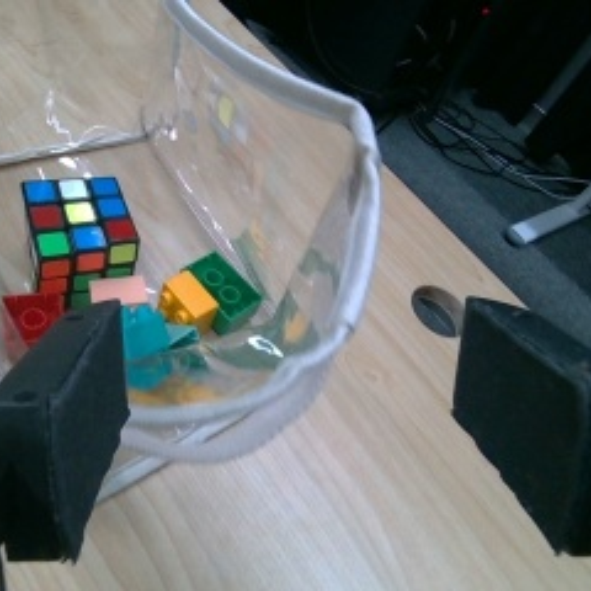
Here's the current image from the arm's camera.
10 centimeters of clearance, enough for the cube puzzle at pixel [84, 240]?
yep
